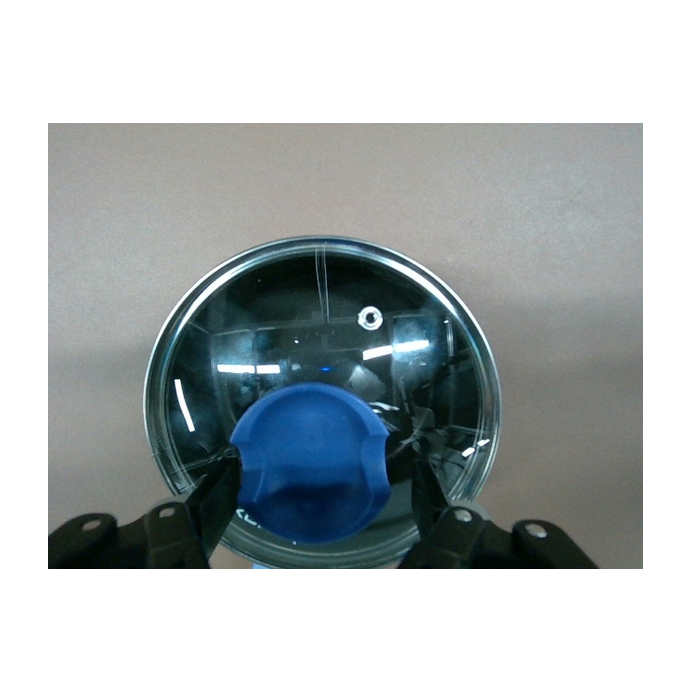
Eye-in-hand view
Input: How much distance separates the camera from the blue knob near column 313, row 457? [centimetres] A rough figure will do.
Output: 13
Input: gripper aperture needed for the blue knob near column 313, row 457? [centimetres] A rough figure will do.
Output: 5
